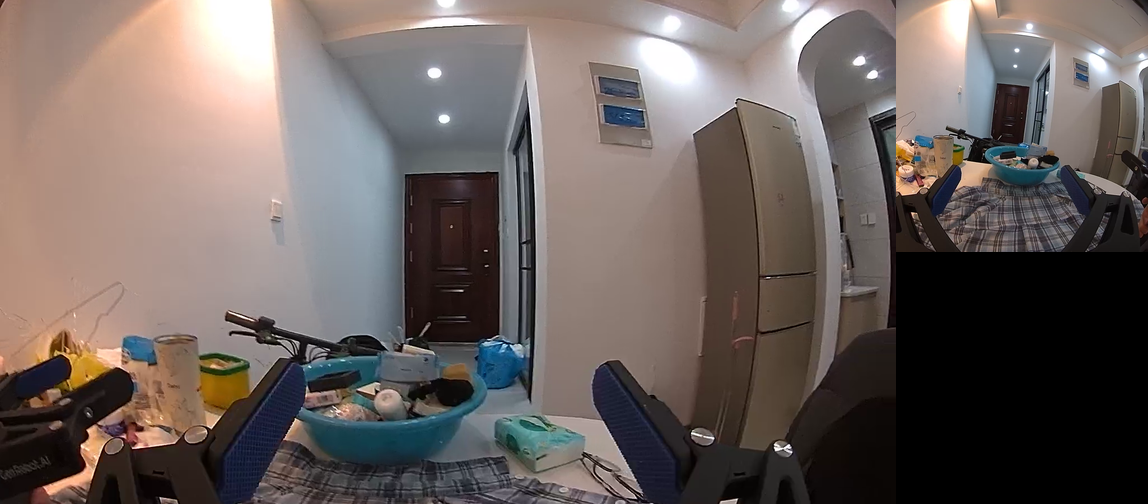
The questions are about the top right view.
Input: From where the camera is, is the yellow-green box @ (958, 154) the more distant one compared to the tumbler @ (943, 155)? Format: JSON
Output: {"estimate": true}
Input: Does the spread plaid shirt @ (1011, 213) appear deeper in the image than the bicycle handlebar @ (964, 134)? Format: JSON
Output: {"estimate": false}
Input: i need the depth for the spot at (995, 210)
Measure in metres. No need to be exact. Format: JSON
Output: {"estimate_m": 0.26}
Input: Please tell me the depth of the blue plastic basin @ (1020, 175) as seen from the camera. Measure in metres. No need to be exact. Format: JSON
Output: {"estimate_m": 0.40}
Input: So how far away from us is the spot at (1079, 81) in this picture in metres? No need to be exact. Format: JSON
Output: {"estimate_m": 1.66}
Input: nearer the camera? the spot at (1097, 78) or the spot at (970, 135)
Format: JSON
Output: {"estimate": "spot at (970, 135)"}
